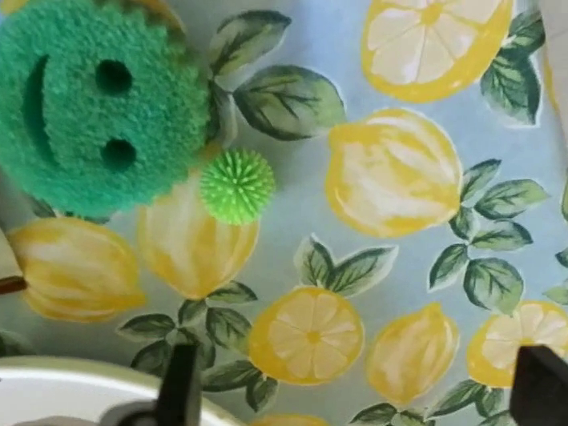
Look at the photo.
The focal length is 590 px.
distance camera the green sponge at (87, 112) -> 251 mm
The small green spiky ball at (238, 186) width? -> 38 mm
